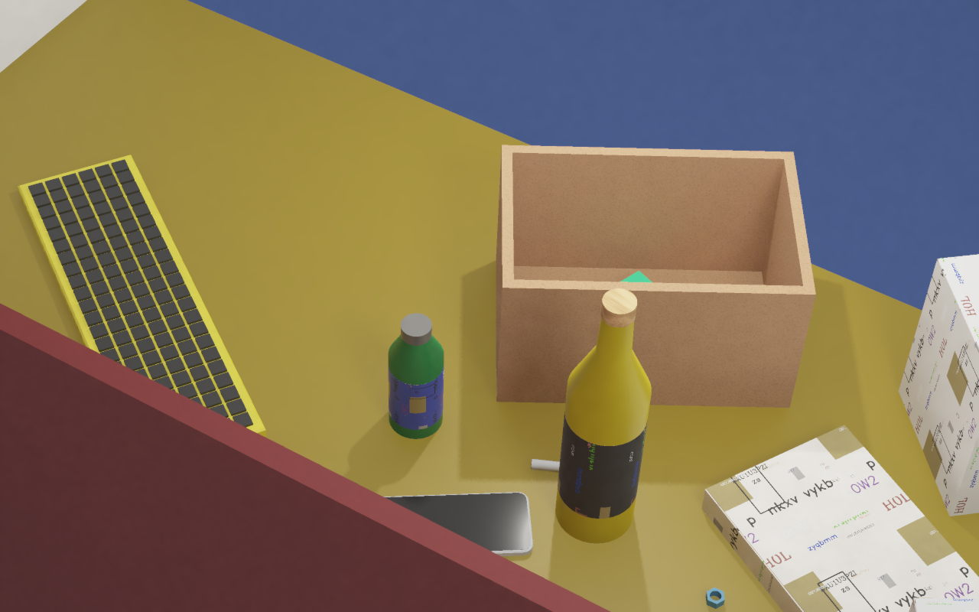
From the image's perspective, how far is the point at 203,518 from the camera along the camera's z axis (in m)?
1.423

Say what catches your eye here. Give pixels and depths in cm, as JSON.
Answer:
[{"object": "bottle", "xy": [415, 379], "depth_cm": 184.6}, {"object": "nut", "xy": [717, 594], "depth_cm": 179.4}]

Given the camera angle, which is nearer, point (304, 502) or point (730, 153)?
point (304, 502)

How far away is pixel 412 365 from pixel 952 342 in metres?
0.514

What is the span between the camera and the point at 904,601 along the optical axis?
1.762m

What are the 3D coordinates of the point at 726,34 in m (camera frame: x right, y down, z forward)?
(0.431, -0.495, 3.487)

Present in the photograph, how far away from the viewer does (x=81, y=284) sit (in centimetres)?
201.7

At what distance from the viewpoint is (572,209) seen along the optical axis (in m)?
2.012

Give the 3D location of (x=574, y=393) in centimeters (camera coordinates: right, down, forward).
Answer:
(7.6, 7.8, 170.7)

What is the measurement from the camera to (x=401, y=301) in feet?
6.688

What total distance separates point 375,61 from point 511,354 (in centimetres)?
159.9

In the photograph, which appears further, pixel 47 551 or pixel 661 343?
pixel 661 343

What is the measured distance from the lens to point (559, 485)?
181.6 cm

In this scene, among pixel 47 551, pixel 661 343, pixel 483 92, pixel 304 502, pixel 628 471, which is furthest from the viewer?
pixel 483 92

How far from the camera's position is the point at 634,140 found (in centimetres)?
328.5

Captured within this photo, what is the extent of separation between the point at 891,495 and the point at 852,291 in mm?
299

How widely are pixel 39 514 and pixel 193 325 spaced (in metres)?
0.444

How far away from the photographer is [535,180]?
6.499 feet
